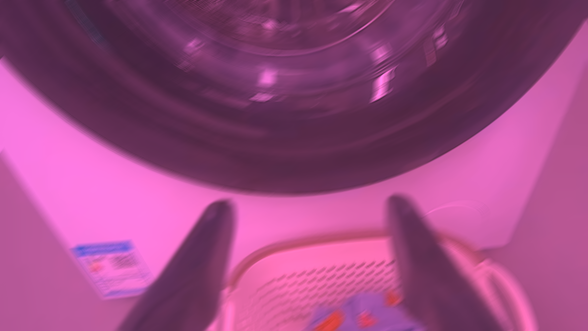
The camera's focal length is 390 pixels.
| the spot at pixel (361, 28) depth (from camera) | 35.0 centimeters |
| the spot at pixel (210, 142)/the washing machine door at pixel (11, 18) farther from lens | The spot at pixel (210, 142) |
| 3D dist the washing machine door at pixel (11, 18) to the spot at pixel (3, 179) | 61.0 centimeters |
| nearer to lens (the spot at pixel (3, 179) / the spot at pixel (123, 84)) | The spot at pixel (123, 84) |
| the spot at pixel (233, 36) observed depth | 34.5 centimeters |
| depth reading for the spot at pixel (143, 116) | 32.5 centimeters |
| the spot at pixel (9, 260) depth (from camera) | 61.0 centimeters |
